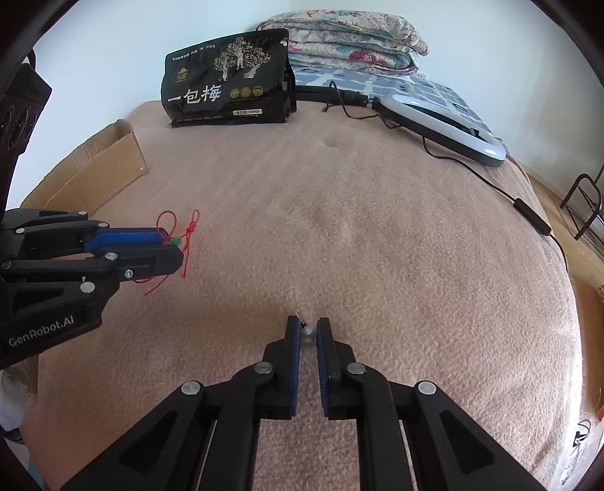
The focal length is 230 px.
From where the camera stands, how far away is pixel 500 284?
0.142m

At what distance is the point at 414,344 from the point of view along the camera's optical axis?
0.402 feet

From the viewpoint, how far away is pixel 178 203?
194mm

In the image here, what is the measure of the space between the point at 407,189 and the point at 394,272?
0.341 ft

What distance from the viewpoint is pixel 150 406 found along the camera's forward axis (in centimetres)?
9.7

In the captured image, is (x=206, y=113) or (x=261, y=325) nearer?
(x=261, y=325)

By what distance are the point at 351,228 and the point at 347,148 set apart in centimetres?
13.5

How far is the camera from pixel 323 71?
0.659m

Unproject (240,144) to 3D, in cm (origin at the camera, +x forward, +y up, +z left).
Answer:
(25.9, 14.9, 8.1)

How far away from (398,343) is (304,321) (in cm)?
5.8

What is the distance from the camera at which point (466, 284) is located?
0.144 metres

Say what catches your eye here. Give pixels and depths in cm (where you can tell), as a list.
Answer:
- black snack bag (230, 79): 25.7 cm
- ring light (442, 125)
- small silver bead earring (308, 332): 12.5 cm

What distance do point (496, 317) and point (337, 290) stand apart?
0.425ft

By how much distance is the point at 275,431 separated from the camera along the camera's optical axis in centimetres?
9.8

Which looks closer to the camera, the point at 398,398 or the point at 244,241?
the point at 398,398

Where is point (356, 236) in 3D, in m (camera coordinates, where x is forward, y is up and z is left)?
(0.170, 0.019, -0.039)

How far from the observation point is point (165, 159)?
0.249 meters

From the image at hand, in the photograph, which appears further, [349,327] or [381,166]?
[381,166]
